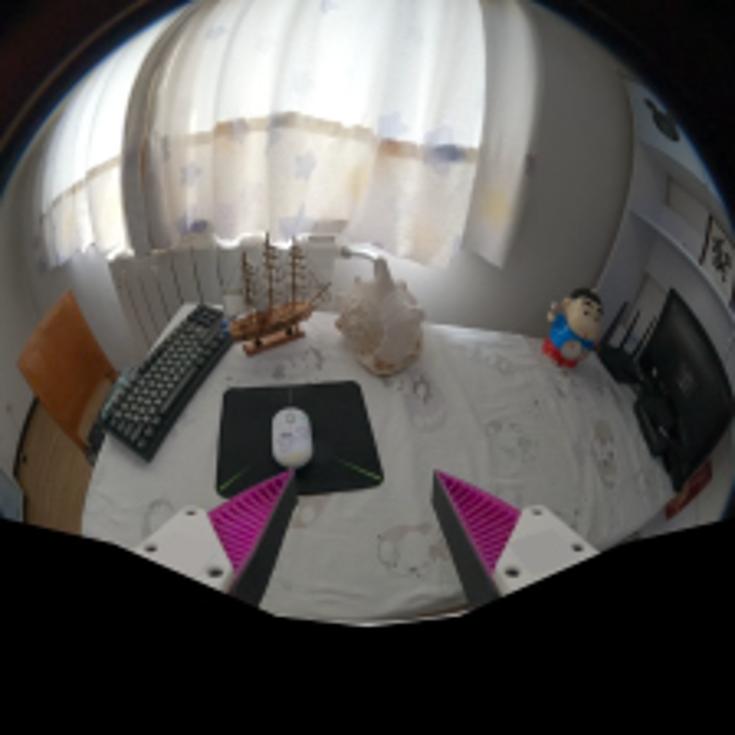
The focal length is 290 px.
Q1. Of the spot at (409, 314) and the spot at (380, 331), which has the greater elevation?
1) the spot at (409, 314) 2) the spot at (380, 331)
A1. 1) the spot at (409, 314)

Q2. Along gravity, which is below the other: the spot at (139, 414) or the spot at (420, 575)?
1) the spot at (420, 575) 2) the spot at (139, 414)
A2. 1) the spot at (420, 575)

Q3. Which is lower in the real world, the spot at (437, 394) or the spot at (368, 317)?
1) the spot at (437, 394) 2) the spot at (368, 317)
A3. 1) the spot at (437, 394)

